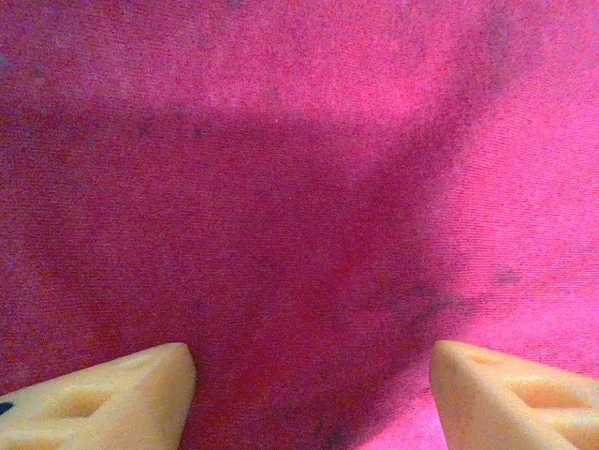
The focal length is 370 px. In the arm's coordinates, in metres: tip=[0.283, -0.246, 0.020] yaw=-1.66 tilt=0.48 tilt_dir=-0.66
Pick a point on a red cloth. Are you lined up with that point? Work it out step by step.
Red cloth: pixel (306, 191)
Spot straight below the gripper: (304, 351)
Error right in the image ≈ 0.001 m
Error up in the image ≈ 0.043 m
Image right, in the arm's axes = (cos(yaw), sin(yaw)) = (cos(-1.66), sin(-1.66)) = (-0.089, -0.996)
Image up, in the arm's axes = (-sin(yaw), cos(yaw)) = (0.996, -0.089)
Move = error right × image right + error up × image up = 0.001 × (-0.089, -0.996) + 0.043 × (0.996, -0.089) = (0.043, -0.005) m
Goal = tip + move = (0.283, -0.246) + (0.043, -0.005) = (0.326, -0.251) m
Distance to move = √(0.043² + (-0.005)²) = 0.043 m
Lined up (within 0.02 m)? 0.043 ≥ 0.02, so no
